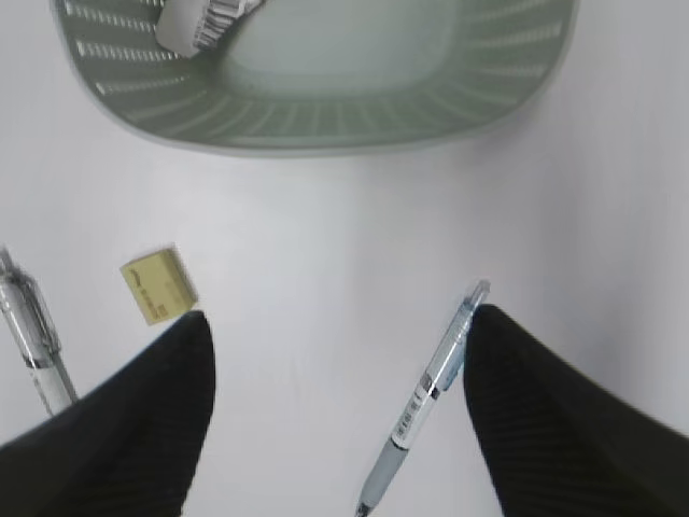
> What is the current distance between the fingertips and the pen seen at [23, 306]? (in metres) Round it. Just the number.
0.20
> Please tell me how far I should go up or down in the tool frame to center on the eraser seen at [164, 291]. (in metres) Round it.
down: 0.05
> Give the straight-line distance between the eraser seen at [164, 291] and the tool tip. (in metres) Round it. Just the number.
0.15
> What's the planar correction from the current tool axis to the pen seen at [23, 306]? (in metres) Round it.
left: 0.15; down: 0.06
